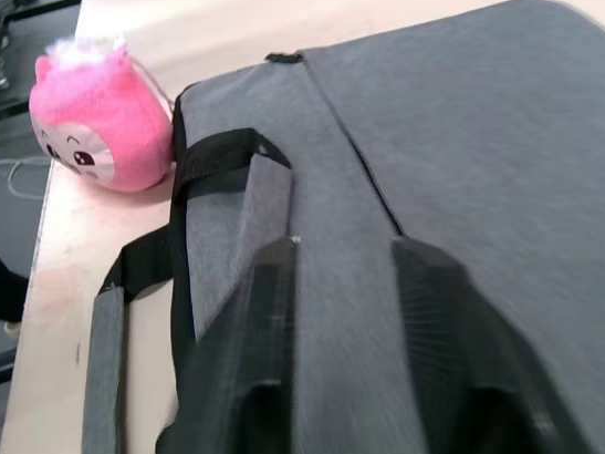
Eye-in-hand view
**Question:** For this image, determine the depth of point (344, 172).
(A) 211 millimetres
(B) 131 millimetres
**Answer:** (A)

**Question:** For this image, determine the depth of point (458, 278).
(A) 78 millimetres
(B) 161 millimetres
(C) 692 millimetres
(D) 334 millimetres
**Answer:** (A)

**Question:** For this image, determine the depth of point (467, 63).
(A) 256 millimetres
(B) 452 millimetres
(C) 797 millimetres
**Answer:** (A)

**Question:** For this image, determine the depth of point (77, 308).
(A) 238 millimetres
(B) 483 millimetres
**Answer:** (A)

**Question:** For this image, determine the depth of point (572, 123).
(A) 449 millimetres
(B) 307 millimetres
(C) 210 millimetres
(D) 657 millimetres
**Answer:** (C)

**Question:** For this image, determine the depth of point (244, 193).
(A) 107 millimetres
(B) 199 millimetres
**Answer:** (B)

